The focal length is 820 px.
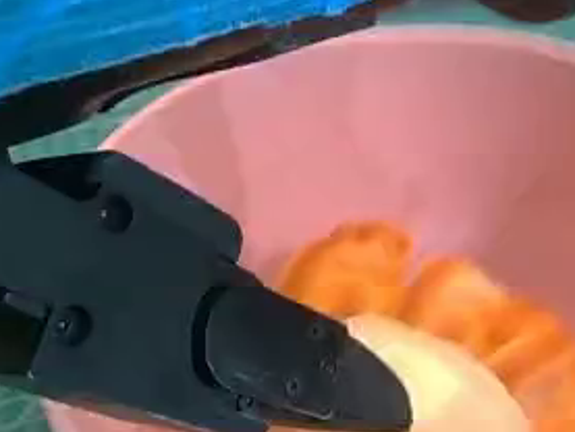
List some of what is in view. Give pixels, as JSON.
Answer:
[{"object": "orange bread", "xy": [513, 347]}]

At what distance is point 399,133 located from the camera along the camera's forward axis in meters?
0.274

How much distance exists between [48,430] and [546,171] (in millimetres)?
180

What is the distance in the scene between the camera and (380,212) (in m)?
0.281

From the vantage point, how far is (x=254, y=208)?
0.871 ft

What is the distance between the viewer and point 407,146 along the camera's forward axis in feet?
0.905

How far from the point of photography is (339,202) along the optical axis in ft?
0.912

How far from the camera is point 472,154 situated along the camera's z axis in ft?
0.901

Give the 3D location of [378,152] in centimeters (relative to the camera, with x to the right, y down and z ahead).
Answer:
(3.1, -2.1, 27.6)

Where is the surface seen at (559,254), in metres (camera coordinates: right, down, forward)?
(0.092, 0.013, 0.267)

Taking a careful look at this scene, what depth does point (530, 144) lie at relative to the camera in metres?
0.267

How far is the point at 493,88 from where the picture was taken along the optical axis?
0.872 feet
